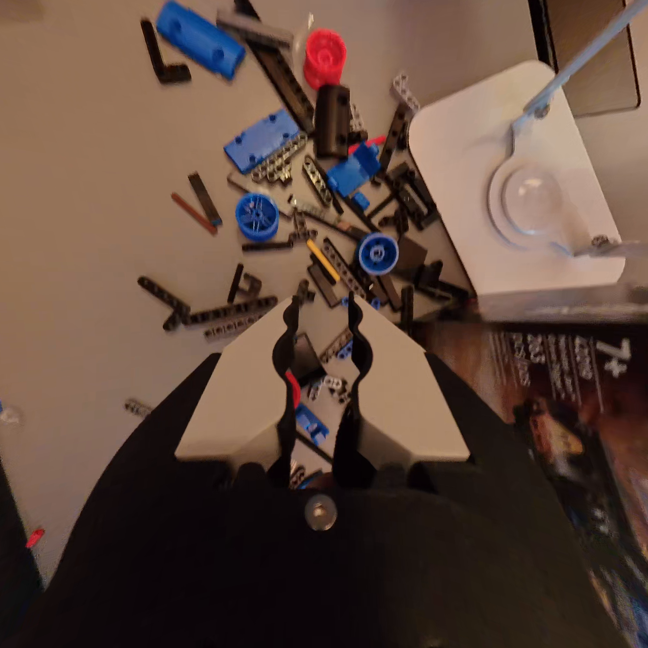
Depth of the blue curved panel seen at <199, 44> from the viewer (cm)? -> It's 19.3cm away.
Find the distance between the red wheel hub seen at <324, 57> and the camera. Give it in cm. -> Somewhere near 20.8cm.
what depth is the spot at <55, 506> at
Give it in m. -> 0.191m from the camera.
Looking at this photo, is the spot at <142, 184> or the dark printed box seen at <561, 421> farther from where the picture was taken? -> Probably the spot at <142, 184>.
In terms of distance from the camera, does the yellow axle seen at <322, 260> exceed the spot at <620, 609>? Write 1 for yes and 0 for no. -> 1
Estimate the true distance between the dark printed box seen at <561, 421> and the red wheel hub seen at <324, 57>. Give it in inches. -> Looks like 11.1in.
